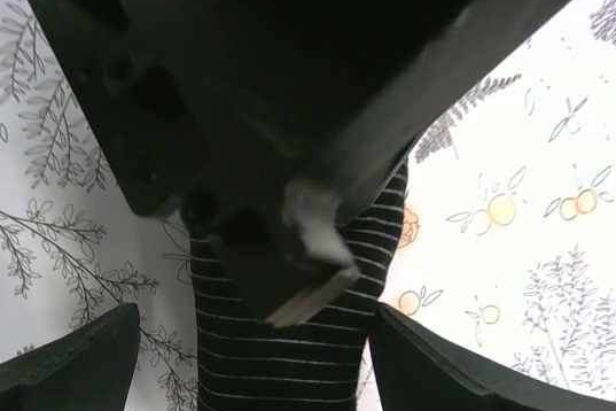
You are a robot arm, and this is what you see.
The fern-print table cover near (6, 196) lies ahead of the gripper tips, along the gripper axis, by 3.1 centimeters.
In the photo, the fern-print table cover near (6, 196) is found to the left of the gripper.
To line the gripper up with the dark garment near (275, 386), it needs to move 0.6 centimeters right.
